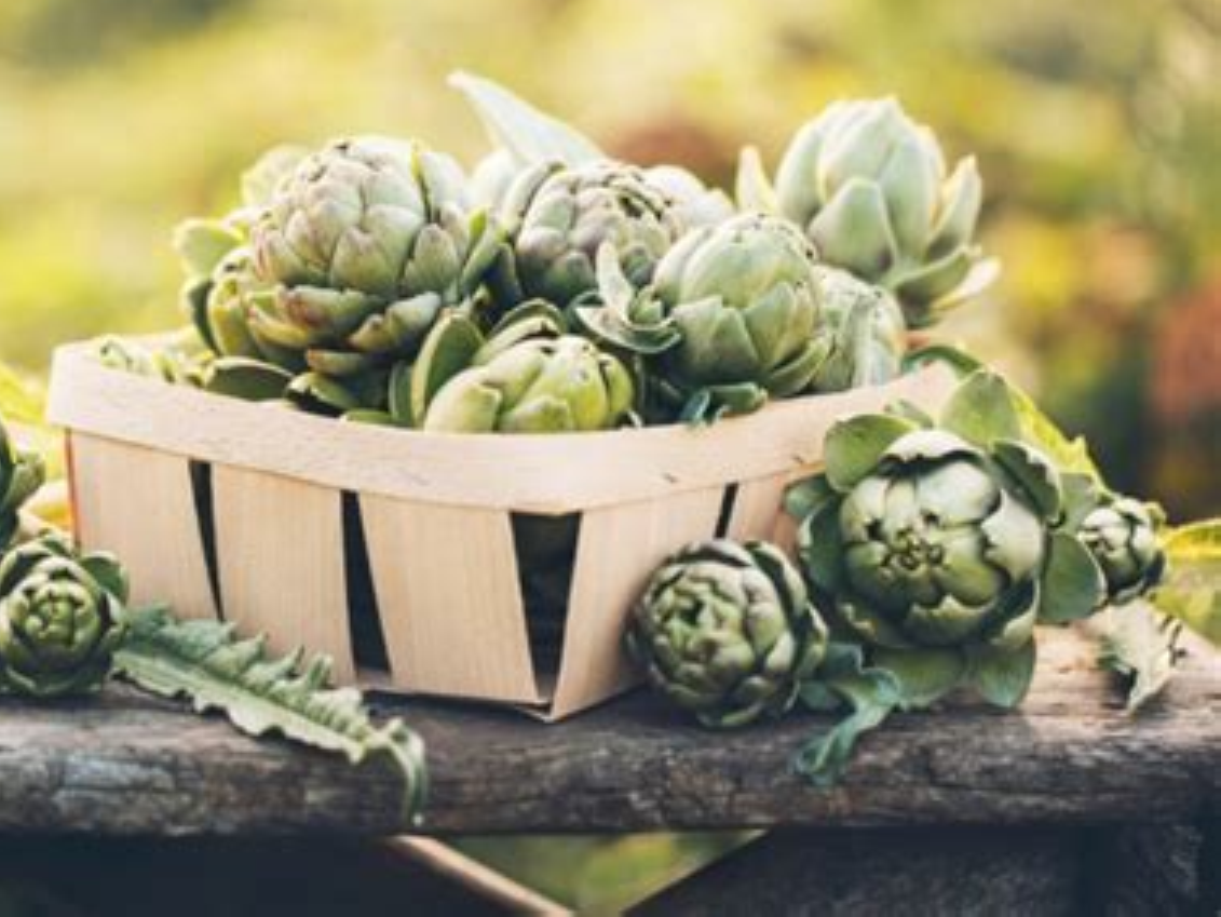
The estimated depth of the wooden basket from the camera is one hundred two centimetres.
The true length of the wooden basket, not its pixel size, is twenty-eight centimetres.
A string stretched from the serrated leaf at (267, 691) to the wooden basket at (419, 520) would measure eight centimetres.
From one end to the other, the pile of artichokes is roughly twenty-nine centimetres.
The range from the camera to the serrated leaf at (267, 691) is one hundred three centimetres.
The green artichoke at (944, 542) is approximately ten centimetres in width.
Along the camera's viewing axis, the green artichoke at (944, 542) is one hundred three centimetres out.
